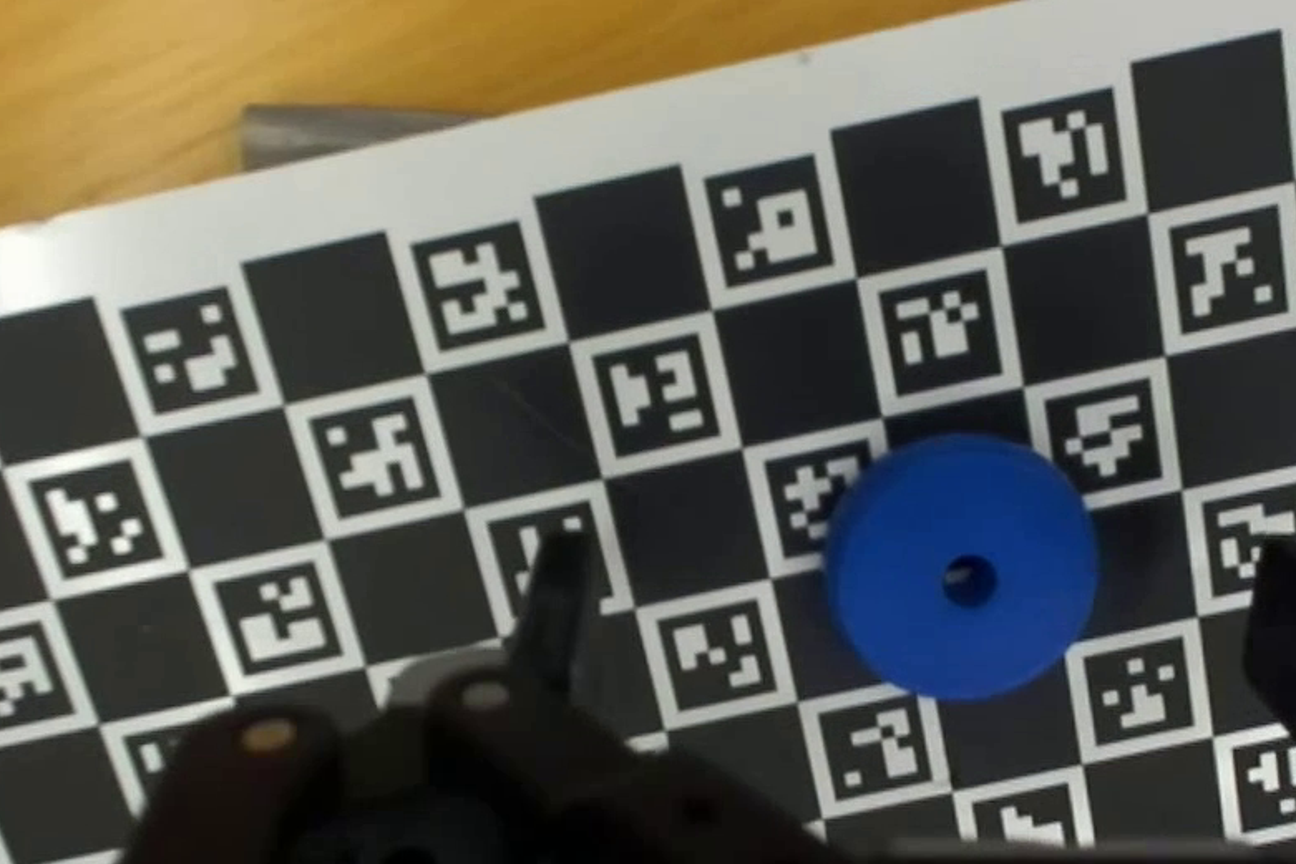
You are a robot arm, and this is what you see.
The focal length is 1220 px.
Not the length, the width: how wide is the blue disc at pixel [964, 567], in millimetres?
I'd put it at 37 millimetres.
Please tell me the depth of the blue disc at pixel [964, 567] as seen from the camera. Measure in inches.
Looks like 6.7 inches.
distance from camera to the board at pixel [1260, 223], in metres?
Its depth is about 0.164 metres.
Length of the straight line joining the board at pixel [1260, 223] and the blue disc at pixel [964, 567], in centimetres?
6.1 centimetres or so.
